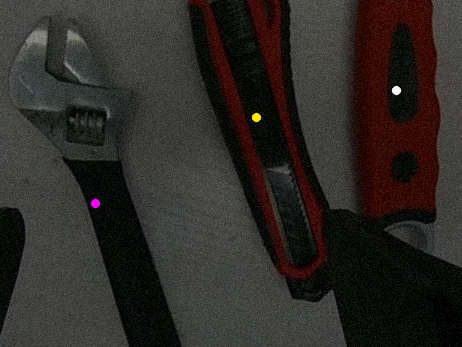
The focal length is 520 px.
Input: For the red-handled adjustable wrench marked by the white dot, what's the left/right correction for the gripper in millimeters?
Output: 91 millimeters right
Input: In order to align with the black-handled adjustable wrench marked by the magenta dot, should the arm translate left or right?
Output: Left
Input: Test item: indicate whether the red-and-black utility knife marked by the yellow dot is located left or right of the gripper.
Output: Right
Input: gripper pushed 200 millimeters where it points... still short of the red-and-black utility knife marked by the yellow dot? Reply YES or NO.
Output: NO
